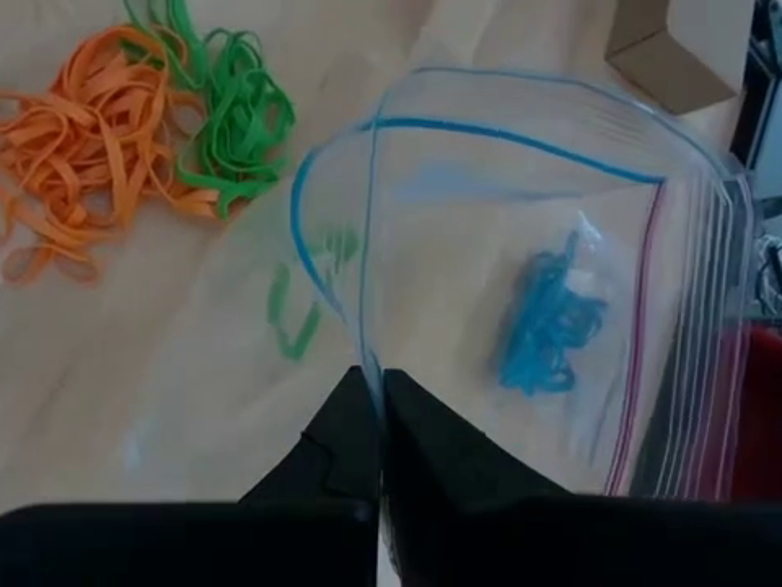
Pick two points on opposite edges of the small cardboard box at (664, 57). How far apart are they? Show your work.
Physical size ≈ 12.0 cm
Edges: (606, 57), (745, 57)
Size in the image = 745 − 606 = 139 px
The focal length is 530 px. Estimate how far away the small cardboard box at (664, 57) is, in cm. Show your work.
Distance = focal length × physical size / size in the image = 530 × 12.0 / 139 = 45.8 cm
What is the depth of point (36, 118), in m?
0.24
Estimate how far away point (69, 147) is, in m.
0.25
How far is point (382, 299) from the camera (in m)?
0.34
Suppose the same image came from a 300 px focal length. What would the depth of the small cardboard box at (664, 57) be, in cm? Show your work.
Distance = focal length × physical size / size in the image = 300 × 12.0 / 139 = 25.9 cm
